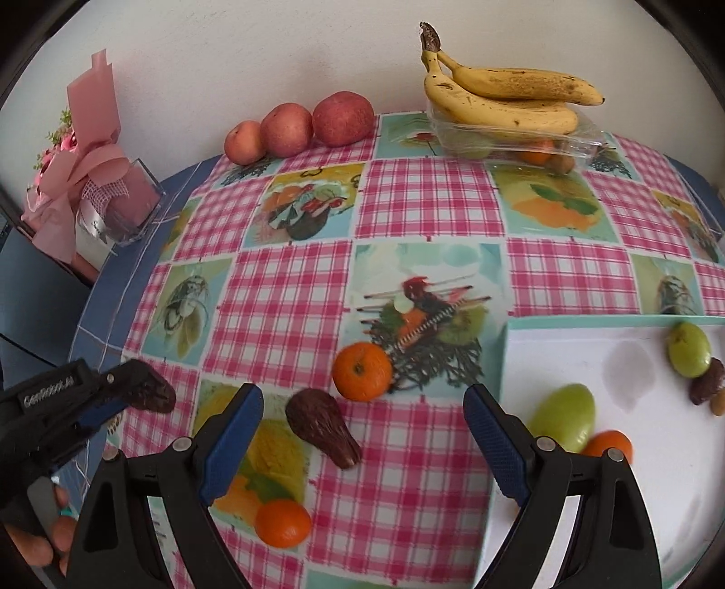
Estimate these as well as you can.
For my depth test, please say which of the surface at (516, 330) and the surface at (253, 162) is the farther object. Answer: The surface at (253, 162)
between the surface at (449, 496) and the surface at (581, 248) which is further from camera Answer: The surface at (581, 248)
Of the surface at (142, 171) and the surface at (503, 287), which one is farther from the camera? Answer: The surface at (142, 171)
